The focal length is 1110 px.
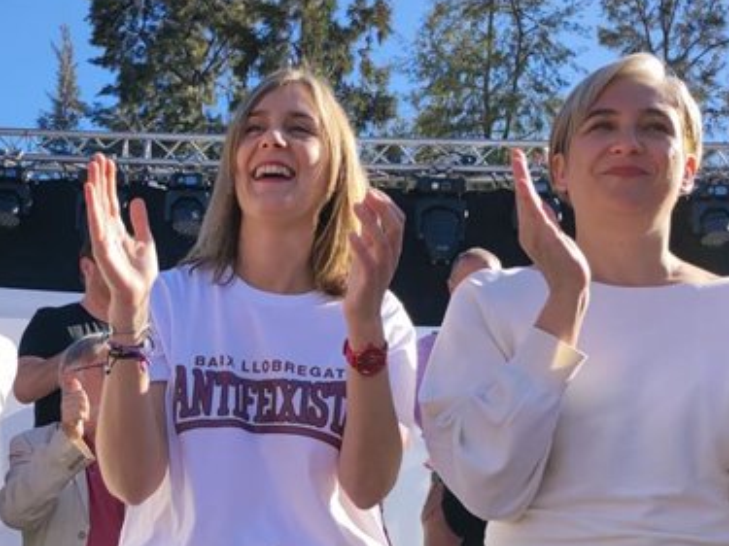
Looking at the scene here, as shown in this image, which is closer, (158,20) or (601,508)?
(601,508)

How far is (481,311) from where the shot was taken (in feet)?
5.75

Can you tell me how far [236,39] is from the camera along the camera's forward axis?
20.7 m

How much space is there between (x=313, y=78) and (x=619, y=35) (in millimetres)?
19432

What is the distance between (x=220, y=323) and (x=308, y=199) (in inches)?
12.2

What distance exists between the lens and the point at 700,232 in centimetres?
870

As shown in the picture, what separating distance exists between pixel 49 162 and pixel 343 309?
721 cm

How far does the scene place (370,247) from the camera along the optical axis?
6.13 feet

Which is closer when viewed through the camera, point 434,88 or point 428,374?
point 428,374

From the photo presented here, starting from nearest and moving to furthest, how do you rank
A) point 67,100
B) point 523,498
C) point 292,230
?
point 523,498
point 292,230
point 67,100

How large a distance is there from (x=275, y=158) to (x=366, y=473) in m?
0.63

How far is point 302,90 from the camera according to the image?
2152 mm

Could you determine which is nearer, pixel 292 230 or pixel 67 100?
pixel 292 230

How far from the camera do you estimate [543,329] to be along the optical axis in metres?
1.60

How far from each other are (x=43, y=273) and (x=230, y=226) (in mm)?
6982

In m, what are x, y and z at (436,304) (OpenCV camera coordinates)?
(0.57, 0.25, 8.90)

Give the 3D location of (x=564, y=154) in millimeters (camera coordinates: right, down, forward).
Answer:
(342, -203, 1932)

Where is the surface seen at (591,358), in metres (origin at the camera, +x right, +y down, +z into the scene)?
(0.34, 0.13, 1.68)

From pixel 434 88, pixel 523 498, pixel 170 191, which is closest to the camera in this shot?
pixel 523 498

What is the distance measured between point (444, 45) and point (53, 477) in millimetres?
17829

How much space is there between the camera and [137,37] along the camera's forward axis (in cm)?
2110

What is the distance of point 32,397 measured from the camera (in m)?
3.87

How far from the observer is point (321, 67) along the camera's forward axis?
20.4 m
